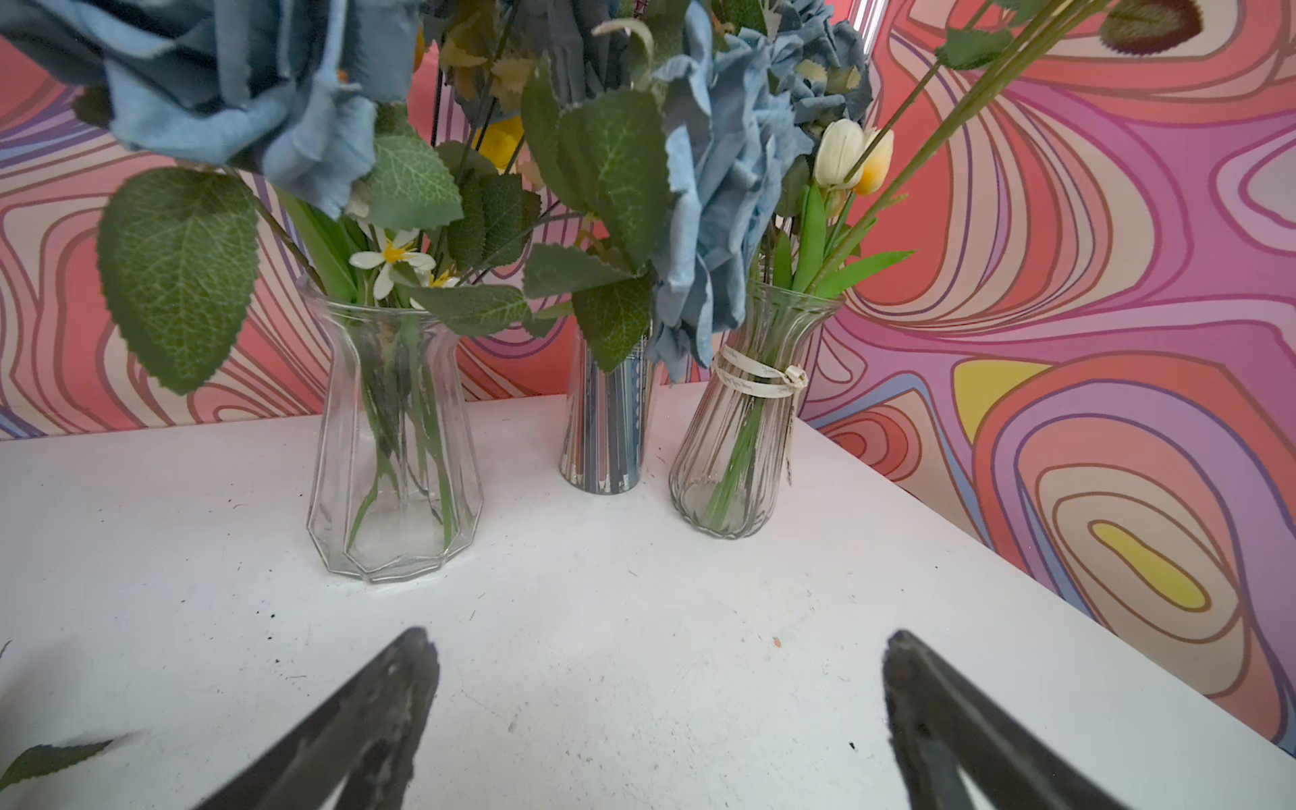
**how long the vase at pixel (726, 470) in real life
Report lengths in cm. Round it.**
21

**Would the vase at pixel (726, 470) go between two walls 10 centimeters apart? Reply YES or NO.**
YES.

